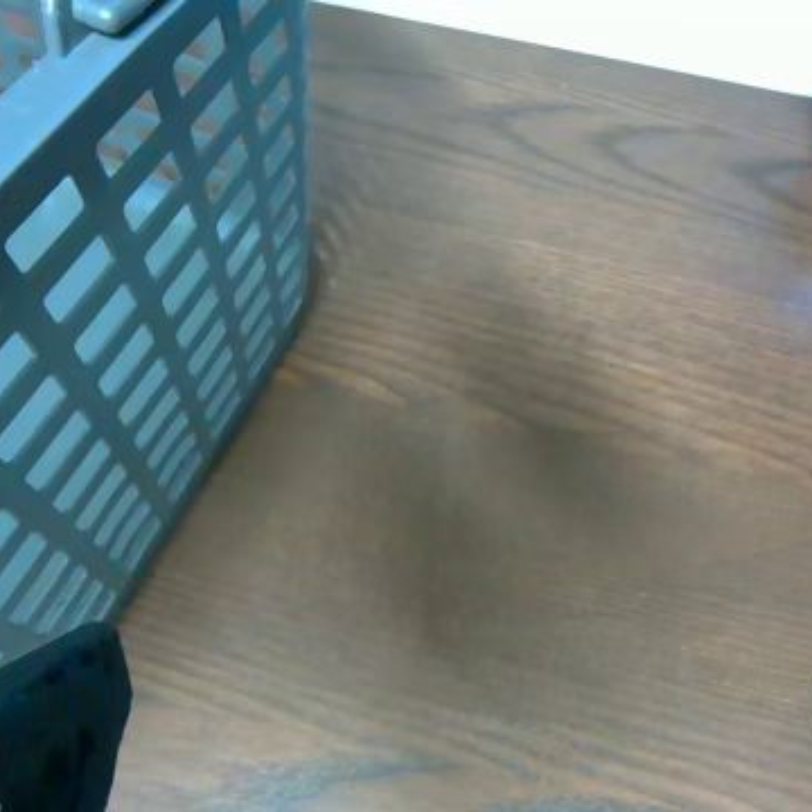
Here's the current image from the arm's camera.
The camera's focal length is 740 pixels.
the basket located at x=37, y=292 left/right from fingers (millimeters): 111 to the left
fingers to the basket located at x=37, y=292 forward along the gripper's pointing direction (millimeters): 110
